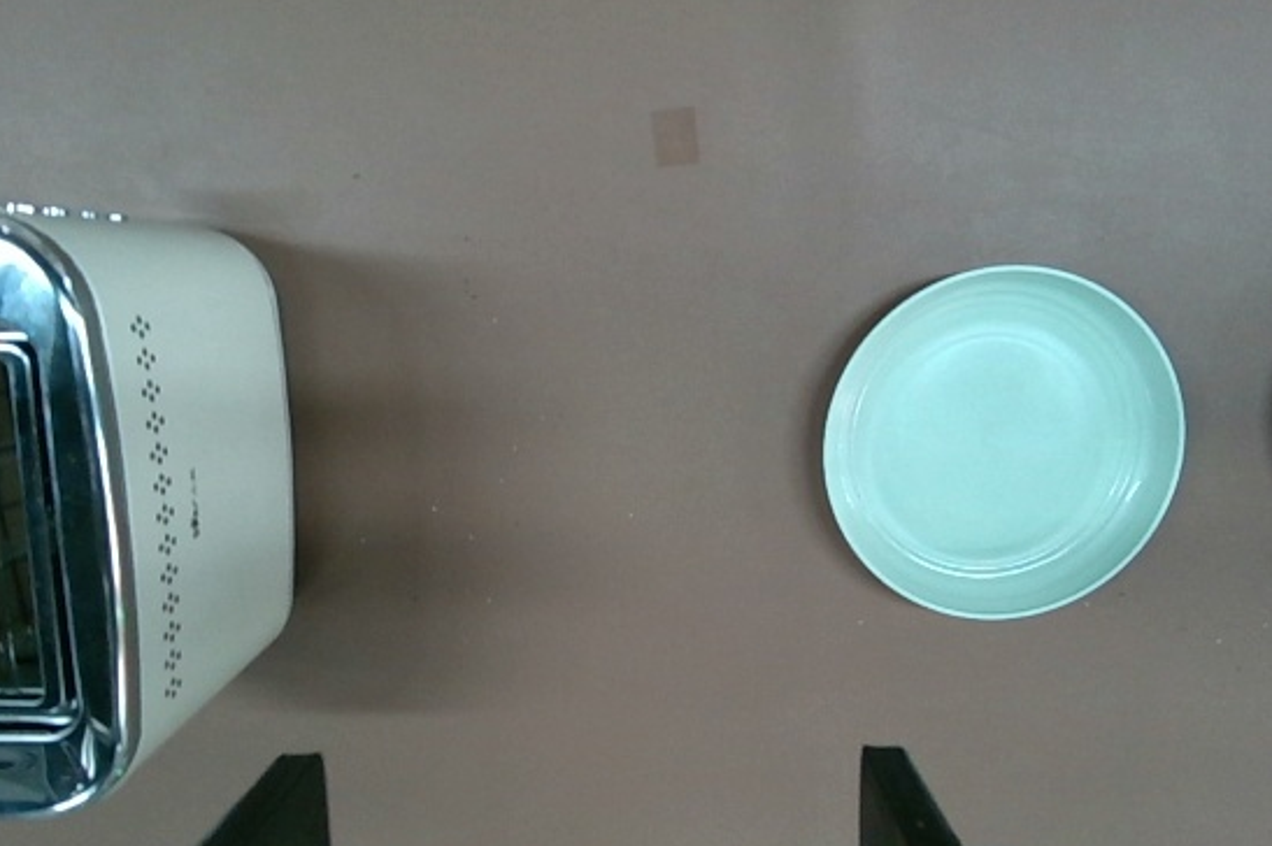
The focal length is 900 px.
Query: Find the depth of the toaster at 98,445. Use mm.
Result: Approx. 338 mm.
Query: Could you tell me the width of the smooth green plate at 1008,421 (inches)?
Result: Approx. 7.8 in.
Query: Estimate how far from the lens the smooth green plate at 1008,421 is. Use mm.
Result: Approx. 506 mm.
